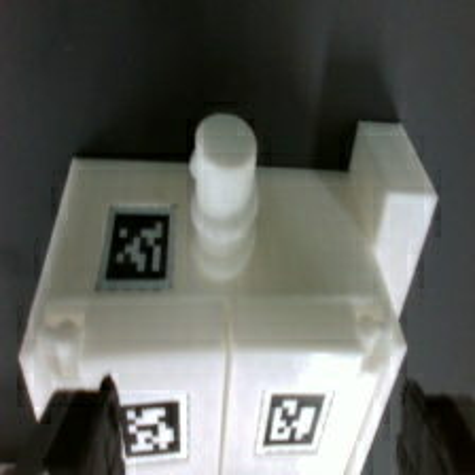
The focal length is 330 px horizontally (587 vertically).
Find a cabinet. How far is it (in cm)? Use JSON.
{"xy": [297, 266], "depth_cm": 12.4}
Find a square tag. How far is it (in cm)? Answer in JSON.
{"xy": [138, 240], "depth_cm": 12.1}
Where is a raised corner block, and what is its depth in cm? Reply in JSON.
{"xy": [389, 160], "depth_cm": 13.5}
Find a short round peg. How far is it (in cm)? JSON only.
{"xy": [223, 174], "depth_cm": 10.3}
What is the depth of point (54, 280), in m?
0.11
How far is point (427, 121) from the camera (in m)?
0.15
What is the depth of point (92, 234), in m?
0.12
